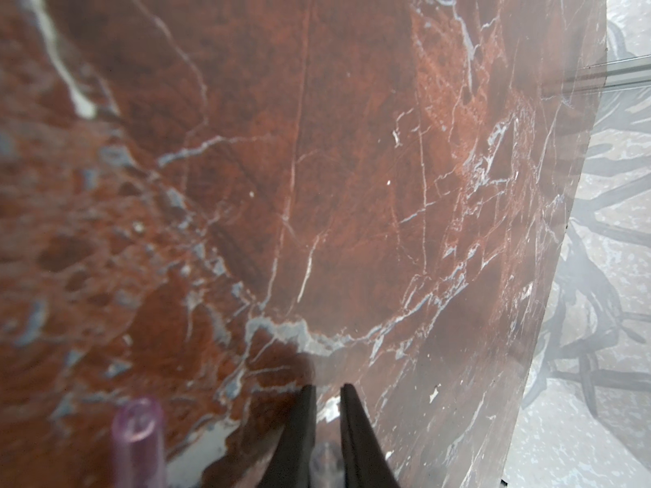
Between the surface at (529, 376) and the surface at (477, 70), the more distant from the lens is the surface at (529, 376).
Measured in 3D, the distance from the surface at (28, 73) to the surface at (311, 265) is 68 mm.
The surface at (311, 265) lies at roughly 86 mm from the camera.
